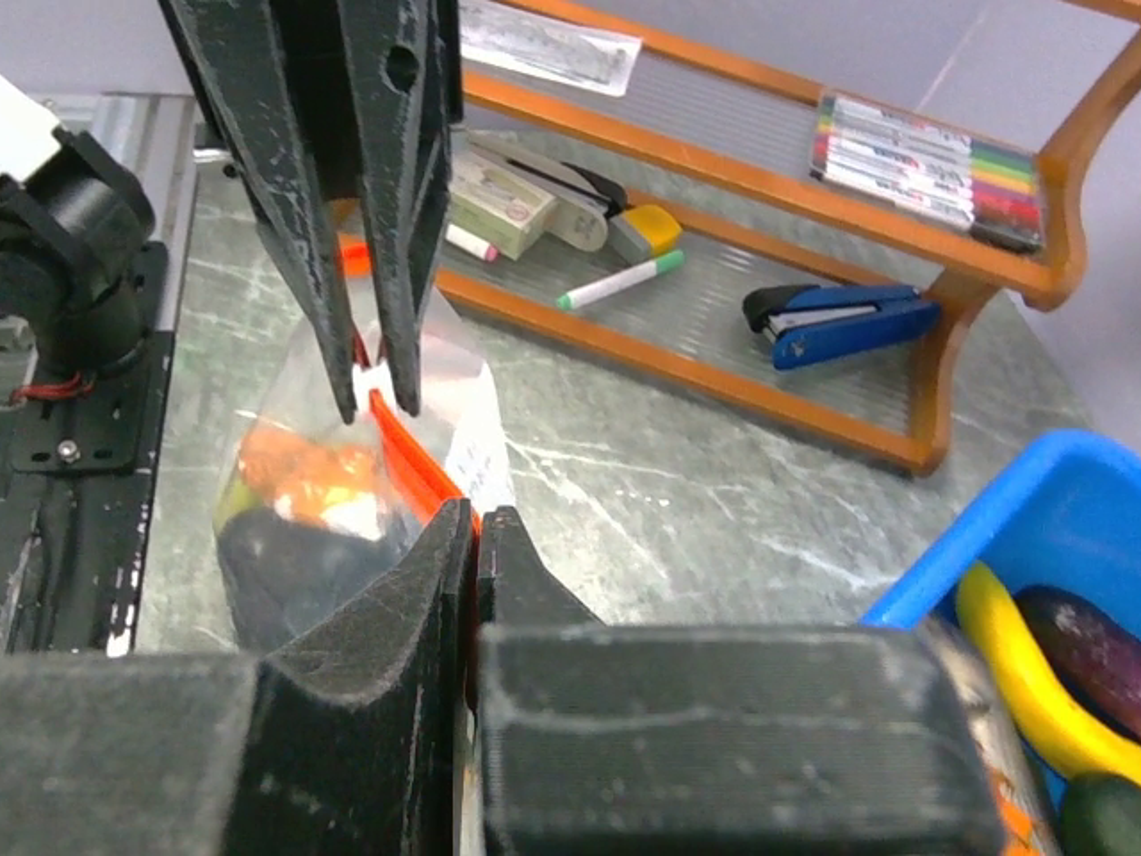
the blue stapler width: 5.2 cm
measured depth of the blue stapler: 57.7 cm
